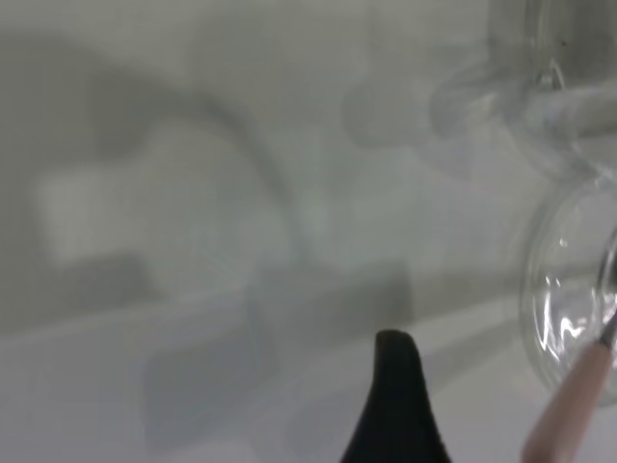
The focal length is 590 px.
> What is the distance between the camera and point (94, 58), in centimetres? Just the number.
13.1
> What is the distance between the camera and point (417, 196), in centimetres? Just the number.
18.3
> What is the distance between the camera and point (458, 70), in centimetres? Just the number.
18.8
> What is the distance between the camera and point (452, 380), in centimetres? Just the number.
19.7
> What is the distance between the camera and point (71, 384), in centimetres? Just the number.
13.3
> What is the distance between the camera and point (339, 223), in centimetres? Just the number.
16.9
